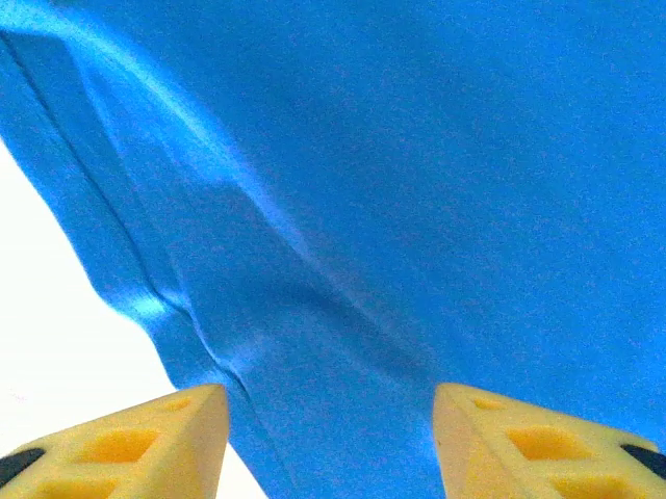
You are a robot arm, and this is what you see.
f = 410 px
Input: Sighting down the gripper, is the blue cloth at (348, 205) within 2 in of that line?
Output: Yes
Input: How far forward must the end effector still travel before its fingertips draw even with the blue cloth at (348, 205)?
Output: 4.6 cm
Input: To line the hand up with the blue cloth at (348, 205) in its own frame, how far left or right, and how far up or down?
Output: Right: 0.5 cm; up: 3.2 cm
